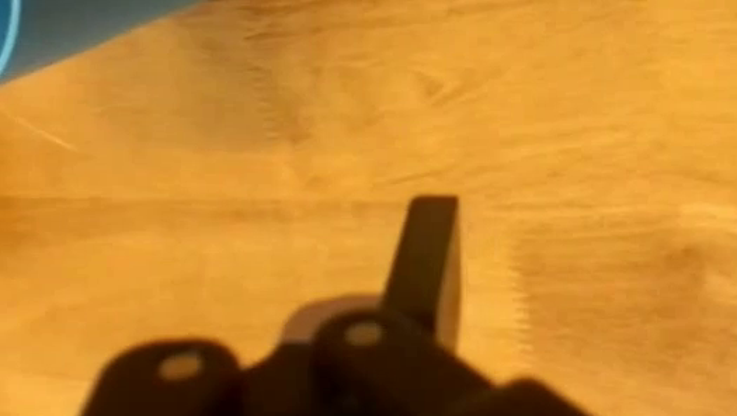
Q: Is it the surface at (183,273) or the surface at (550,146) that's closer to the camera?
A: The surface at (550,146) is nearer.
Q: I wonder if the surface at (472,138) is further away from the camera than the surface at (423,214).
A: yes
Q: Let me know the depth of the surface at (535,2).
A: Depth: 0.259m.
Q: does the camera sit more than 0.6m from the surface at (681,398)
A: no
